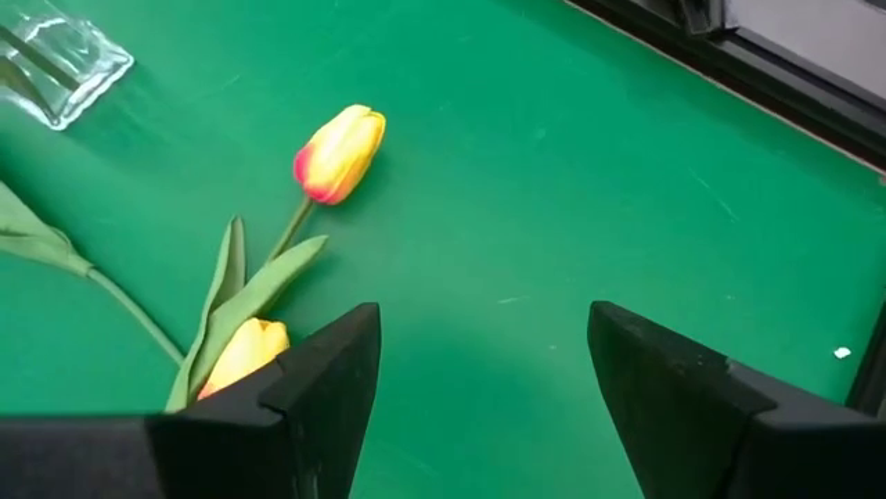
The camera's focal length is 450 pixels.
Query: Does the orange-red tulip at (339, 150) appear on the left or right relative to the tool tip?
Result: Left.
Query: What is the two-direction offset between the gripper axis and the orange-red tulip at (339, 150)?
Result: You'd move 57 mm to the left and 25 mm up.
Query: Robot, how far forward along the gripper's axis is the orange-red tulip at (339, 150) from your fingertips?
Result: 110 mm in the pointing direction.
